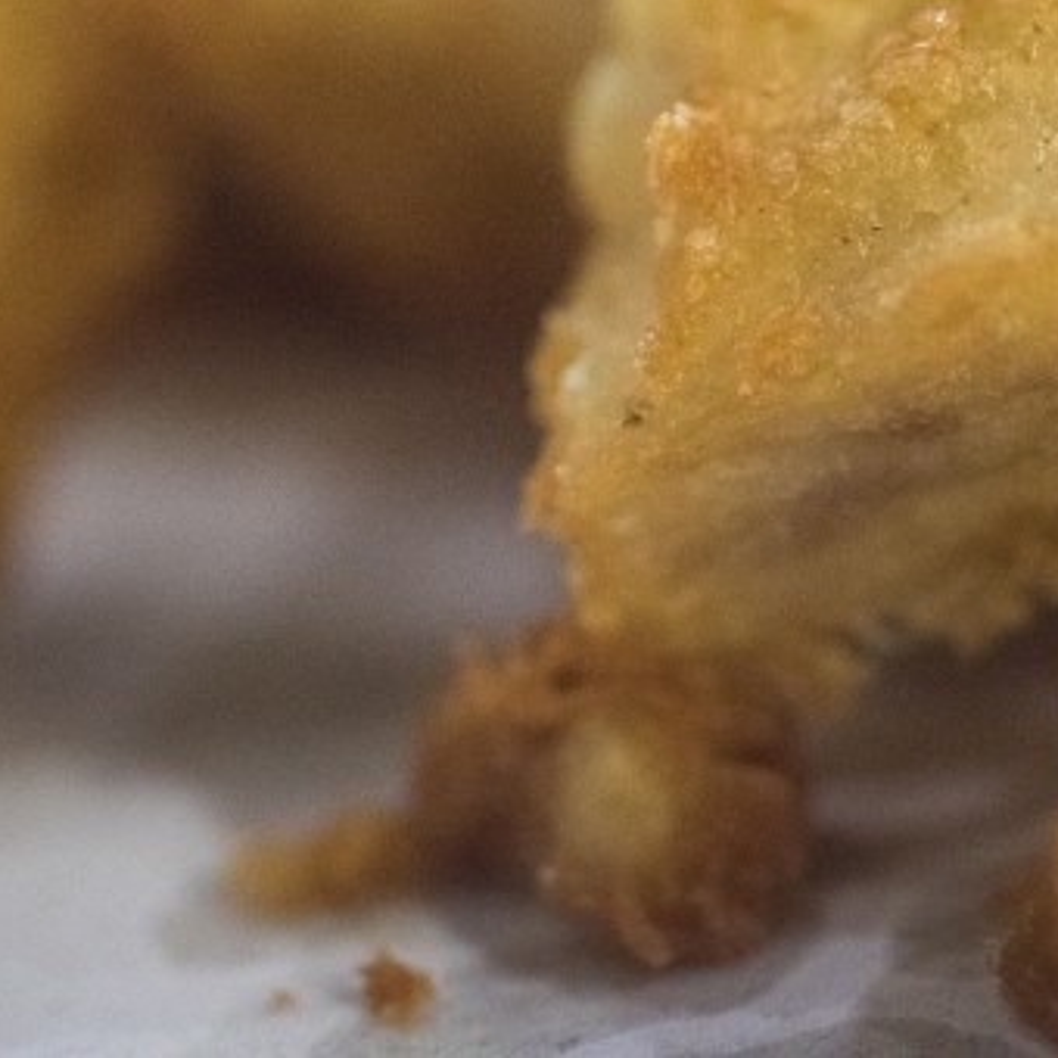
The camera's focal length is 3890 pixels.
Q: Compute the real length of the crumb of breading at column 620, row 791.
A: 1.2 centimetres
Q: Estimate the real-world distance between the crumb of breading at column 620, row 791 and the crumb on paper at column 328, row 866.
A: 1.2 centimetres
